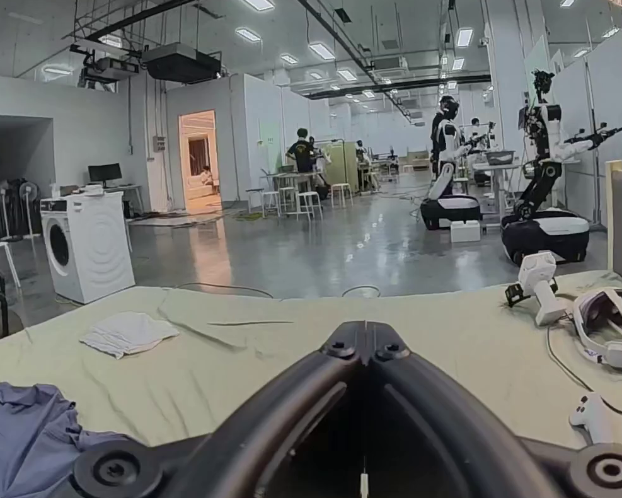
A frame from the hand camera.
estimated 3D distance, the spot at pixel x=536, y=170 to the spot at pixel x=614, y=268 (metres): 1.76
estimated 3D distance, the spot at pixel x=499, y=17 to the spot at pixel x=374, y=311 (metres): 6.31
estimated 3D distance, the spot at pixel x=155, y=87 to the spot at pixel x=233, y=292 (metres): 6.80
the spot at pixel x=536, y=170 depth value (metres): 2.37
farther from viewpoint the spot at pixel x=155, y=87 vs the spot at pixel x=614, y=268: spot at pixel x=155, y=87
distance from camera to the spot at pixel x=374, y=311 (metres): 1.12
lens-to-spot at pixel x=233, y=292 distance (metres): 2.88
